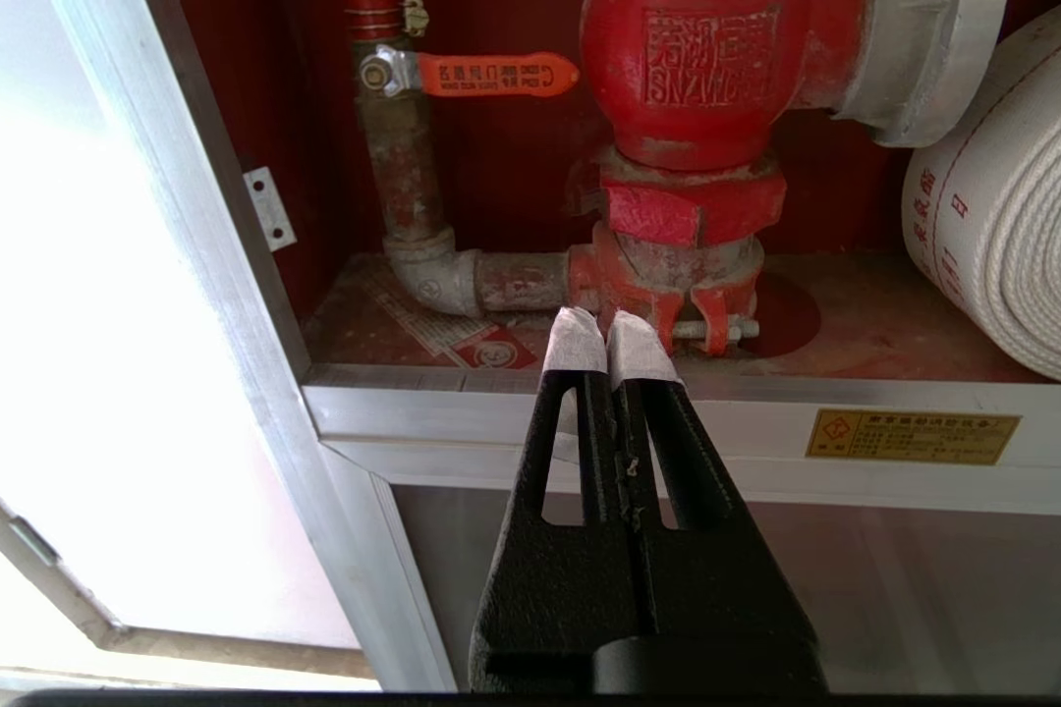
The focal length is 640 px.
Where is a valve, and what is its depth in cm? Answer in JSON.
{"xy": [695, 89], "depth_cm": 26.0}
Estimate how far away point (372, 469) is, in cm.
37.5
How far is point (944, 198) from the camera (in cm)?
31.6
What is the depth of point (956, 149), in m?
0.307
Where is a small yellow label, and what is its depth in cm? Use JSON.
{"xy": [911, 437], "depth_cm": 31.4}
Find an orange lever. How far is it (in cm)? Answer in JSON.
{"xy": [493, 73], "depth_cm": 27.5}
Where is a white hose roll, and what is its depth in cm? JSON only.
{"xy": [1058, 226], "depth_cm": 27.9}
